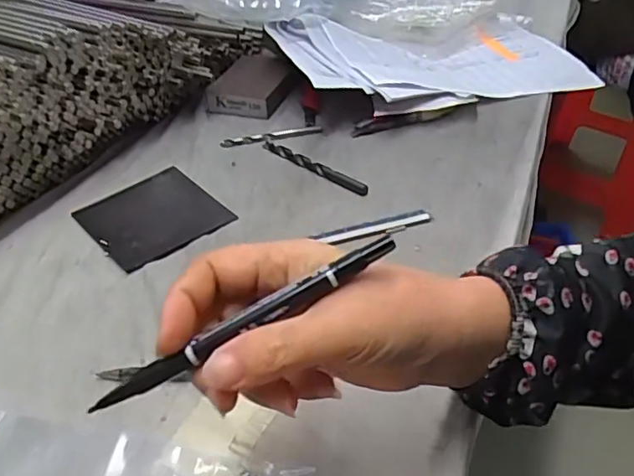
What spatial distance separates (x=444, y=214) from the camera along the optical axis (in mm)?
457

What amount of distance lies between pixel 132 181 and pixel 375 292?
35.3 centimetres

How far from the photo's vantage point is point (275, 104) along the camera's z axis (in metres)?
0.586

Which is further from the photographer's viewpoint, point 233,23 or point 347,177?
point 233,23

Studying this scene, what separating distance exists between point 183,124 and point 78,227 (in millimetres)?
178

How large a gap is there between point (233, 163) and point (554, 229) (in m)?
1.094

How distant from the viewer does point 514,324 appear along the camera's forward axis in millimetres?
245

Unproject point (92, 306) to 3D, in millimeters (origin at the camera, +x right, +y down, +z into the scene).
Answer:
(-157, 48, 397)

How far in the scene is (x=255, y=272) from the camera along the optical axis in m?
0.230

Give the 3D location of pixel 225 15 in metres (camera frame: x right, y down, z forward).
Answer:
(-0.094, -0.229, 0.580)

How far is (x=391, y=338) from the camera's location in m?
0.219

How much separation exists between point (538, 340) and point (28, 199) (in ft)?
1.401

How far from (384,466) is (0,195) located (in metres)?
0.366

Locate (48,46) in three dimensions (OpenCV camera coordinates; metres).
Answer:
(-0.199, -0.142, 0.422)

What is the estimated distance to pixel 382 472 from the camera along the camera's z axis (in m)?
0.297

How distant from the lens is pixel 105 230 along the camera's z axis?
0.453 m

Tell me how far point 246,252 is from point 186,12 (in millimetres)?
461

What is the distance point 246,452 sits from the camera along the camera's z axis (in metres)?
0.303

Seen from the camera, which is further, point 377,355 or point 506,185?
point 506,185

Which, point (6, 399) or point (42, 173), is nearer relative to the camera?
point (6, 399)

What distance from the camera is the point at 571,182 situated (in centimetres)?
150.8

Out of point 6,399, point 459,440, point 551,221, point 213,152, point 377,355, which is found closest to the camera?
point 377,355

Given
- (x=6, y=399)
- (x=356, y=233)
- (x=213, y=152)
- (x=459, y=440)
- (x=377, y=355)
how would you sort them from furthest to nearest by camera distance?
(x=213, y=152) → (x=356, y=233) → (x=6, y=399) → (x=459, y=440) → (x=377, y=355)
